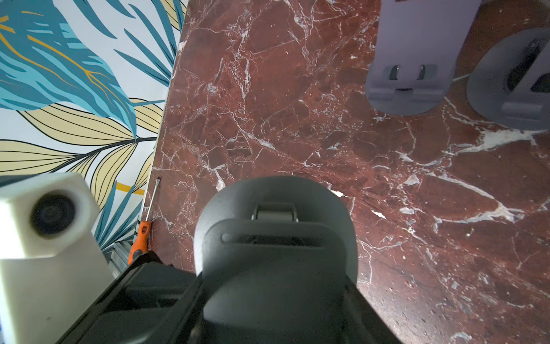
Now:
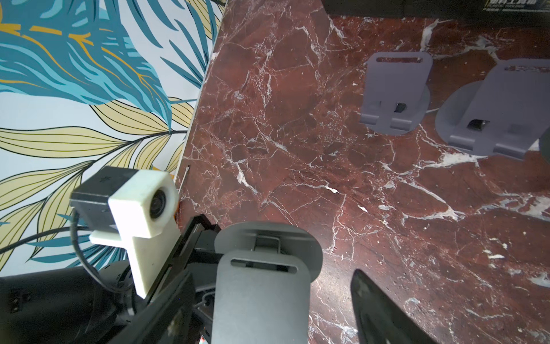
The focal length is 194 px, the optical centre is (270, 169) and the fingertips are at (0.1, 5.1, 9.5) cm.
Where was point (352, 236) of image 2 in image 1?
[367, 251]
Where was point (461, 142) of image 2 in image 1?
[520, 111]
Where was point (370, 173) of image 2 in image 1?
[384, 167]
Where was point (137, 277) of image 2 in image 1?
out of view
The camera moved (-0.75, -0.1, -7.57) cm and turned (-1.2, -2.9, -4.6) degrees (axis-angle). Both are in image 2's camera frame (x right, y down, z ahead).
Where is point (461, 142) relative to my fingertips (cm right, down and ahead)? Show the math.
In image 1: (520, 111)
Lens distortion: small
Without the rotation = (520, 111) rotated by (1.2, 2.9, 4.6) degrees = (554, 124)
Disparity in x = 554 - 461 = 93 px
Pixels from centre = 554 - 270 = 284 px
Depth = (focal length * move right - pixels from centre * move ahead) / disparity = (194 * (-0.75) - 284 * (-7.57)) / 93 = (-145.5 - (-2149.88)) / 93 = 2004.38 / 93 = 21.6 cm
Right of the camera ≈ 21.4 cm
Down from the camera ≈ -2.7 cm
From the fingertips = (right, down, depth) - fingertips = (21.4, -2.7, 21.6) - (0.1, 5.1, 9.5) = (21.3, -7.8, 12.1) cm
Is that point where the fingertips would close? no
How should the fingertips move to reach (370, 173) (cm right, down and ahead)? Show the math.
In image 1: (384, 167)
Lens distortion: small
Without the rotation = (384, 167) rotated by (1.2, 2.9, 4.6) degrees = (398, 173)
Disparity in x = 398 - 370 = 28 px
Pixels from centre = 398 - 270 = 128 px
Depth = (focal length * move right - pixels from centre * move ahead) / disparity = (194 * (-0.75) - 128 * (-7.57)) / 28 = (-145.5 - (-968.96)) / 28 = 823.46 / 28 = 29.4 cm
Right of the camera = (x - centre x) * depth / focal length = (370 - 270) * 29.4 / 194 = 15.2 cm
Down from the camera = (y - centre y) * depth / focal length = (173 - 169) * 29.4 / 194 = 0.6 cm
From the fingertips = (right, down, depth) - fingertips = (15.2, 0.6, 29.4) - (0.1, 5.1, 9.5) = (15.1, -4.5, 19.9) cm
Is that point where the fingertips would close? no
